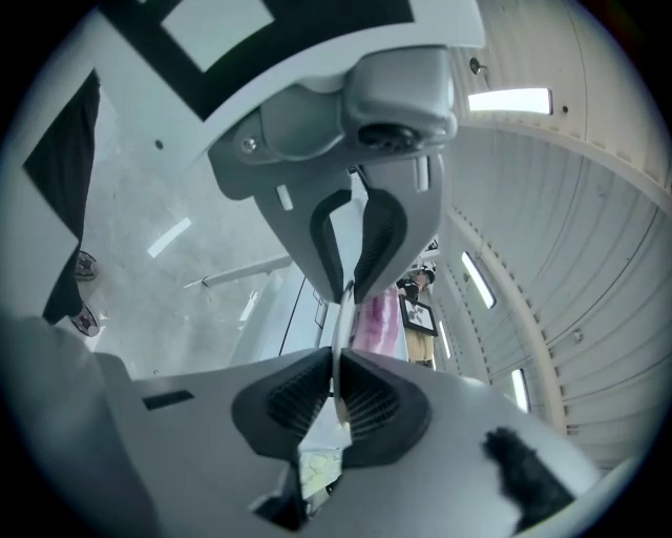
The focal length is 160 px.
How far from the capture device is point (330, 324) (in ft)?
1.580

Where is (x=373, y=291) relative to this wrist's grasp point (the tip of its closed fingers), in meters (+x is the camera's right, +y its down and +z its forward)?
(0.036, -0.032, 0.030)

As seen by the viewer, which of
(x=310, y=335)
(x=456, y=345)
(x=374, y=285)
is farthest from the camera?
(x=456, y=345)

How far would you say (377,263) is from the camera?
4.77 inches

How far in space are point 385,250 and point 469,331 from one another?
14.057 ft

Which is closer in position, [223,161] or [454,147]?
[223,161]

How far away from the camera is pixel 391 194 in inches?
3.70

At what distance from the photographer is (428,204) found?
0.314ft

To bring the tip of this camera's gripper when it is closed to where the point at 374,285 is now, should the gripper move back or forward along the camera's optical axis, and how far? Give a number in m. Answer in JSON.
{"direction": "forward", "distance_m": 0.025}

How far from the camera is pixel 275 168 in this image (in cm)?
8.2

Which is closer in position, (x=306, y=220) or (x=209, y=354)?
(x=306, y=220)

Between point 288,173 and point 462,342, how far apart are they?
474.8 centimetres

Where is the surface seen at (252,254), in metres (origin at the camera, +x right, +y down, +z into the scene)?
(-0.694, -0.098, 1.190)

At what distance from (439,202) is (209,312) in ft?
3.725

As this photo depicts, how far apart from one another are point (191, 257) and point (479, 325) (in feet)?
14.446

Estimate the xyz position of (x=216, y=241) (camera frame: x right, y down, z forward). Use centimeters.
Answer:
(-81.6, -17.3, 91.2)

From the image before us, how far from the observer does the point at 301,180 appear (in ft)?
0.296

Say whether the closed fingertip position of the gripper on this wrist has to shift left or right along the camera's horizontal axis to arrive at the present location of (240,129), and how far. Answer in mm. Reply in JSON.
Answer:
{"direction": "left", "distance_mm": 44}

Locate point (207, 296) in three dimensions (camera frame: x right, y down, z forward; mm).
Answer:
(-790, 178, 796)

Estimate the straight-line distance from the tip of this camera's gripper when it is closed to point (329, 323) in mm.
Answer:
399

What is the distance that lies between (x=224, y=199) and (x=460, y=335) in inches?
197.83

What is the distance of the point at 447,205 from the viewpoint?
3124 millimetres

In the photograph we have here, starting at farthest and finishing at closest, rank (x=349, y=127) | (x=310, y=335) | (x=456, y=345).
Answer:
1. (x=456, y=345)
2. (x=310, y=335)
3. (x=349, y=127)

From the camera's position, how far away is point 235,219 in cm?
107.2

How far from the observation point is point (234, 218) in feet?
3.494

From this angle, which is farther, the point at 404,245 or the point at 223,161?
the point at 404,245

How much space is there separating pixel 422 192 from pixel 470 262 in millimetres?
3056
